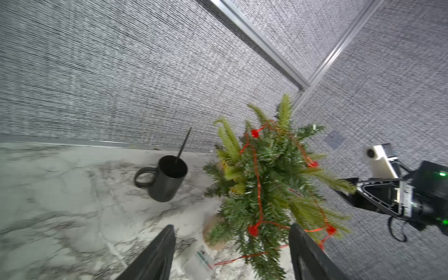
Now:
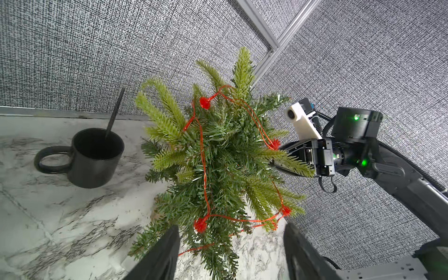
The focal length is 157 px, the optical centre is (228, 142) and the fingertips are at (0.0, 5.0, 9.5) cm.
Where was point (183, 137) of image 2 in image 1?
[241, 157]
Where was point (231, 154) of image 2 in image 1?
[277, 171]
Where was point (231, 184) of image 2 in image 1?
[278, 195]
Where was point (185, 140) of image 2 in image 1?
[242, 159]
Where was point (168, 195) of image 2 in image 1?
[231, 200]
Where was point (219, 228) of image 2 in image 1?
[268, 235]
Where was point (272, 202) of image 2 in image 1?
[315, 219]
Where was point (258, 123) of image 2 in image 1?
[298, 147]
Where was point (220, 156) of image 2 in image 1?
[268, 173]
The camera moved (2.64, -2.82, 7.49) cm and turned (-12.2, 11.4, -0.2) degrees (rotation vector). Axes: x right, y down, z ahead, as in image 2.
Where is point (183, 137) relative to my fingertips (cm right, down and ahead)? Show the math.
Same point in image 1: (241, 157)
Lens distortion: small
Corrected for the turn = (241, 157) rotated by (12.2, -11.4, 0.2) degrees = (210, 123)
Disparity in x = 210 - 183 = 27 px
Pixels from centre = 210 - 228 = -18 px
Depth = (focal length * move right - pixels from centre * move ahead) / disparity = (157 * 2.64 - (-18) * 7.49) / 27 = (414.48 - (-134.82)) / 27 = 549.3 / 27 = 20.3 cm
Right of the camera = (x - centre x) * depth / focal length = (183 - 228) * 20.3 / 157 = -5.8 cm
Down from the camera = (y - centre y) * depth / focal length = (137 - 142) * 20.3 / 157 = -0.6 cm
From the fingertips = (right, down, depth) - fingertips = (-5.8, -0.6, 20.3) - (0.0, 5.0, 9.5) = (-5.8, -5.6, 10.8) cm
Would the fingertips close on that exact spot? no
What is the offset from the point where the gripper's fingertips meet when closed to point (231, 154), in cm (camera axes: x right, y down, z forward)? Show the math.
Same point in image 1: (277, 171)
Lens distortion: small, but non-square pixels can throw off triangulation
Depth by eye: about 23.8 cm
Right of the camera: about 0.5 cm
Down from the camera: about 1.6 cm
From the fingertips = (right, down, depth) - fingertips = (0.5, 1.6, 23.8) - (0.0, 5.0, 9.5) = (0.5, -3.4, 14.3) cm
Would the fingertips close on that exact spot? no
